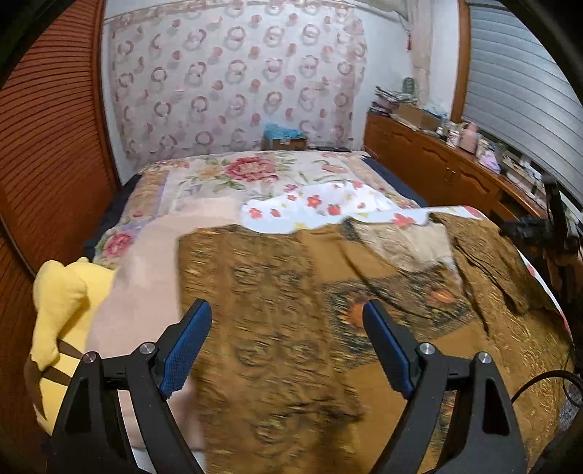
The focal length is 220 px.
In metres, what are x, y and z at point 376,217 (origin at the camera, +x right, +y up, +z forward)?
(0.137, 0.042, 0.324)

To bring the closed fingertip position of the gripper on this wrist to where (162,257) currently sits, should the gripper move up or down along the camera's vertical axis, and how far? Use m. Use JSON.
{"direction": "up", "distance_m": 0.023}

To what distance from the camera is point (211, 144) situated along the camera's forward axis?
1.73 metres

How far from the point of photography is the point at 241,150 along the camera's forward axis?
1849 millimetres

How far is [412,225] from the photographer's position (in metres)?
0.30

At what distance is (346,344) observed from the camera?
0.567 ft

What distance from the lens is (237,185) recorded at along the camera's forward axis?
3.115 ft

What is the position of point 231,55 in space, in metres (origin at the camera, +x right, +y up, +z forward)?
(-0.434, 1.501, 1.268)

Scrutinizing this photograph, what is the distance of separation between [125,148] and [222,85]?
1.01 m

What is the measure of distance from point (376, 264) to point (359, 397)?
15.4 cm

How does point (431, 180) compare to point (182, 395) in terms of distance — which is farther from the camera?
point (431, 180)

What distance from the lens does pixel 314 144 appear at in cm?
190.0

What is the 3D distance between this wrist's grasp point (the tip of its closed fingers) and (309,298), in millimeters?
76

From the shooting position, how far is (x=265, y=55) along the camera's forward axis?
1.34m

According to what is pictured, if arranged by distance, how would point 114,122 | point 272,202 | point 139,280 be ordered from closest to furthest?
point 139,280, point 272,202, point 114,122

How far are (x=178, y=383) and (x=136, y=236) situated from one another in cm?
65.6

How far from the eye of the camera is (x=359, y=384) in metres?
0.14

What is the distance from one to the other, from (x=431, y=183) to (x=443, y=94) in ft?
3.08

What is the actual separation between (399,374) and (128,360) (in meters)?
0.10

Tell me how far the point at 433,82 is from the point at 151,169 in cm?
234.2

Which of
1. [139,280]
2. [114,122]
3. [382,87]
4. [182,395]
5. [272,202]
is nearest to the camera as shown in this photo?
[182,395]

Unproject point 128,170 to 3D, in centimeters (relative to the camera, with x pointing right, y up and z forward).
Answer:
(-145.3, 69.3, 162.4)

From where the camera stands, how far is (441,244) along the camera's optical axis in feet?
0.89

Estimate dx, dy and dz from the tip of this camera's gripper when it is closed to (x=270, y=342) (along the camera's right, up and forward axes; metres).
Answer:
(-0.011, -0.037, 0.023)

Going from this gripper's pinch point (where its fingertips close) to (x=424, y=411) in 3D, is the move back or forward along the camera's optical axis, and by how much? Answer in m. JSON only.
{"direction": "back", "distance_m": 0.090}

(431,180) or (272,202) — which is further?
(431,180)
